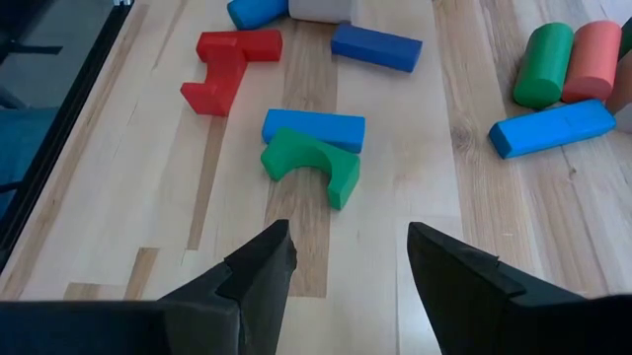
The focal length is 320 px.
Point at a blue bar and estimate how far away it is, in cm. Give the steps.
Pixel: (534, 132)
Edges: (492, 142), (609, 113)
Apparent span = sqrt((609 - 492)^2 + (142 - 113)^2) = 121 px
Real span: about 8.0 cm
Distance from the camera = focal length * real span / apparent span = 320 * 8.0 / 121 = 21.2 cm
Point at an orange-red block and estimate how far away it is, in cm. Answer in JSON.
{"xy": [589, 84], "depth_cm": 22.1}
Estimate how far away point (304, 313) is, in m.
0.194
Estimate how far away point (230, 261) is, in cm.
7.3
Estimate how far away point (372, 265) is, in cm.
20.3
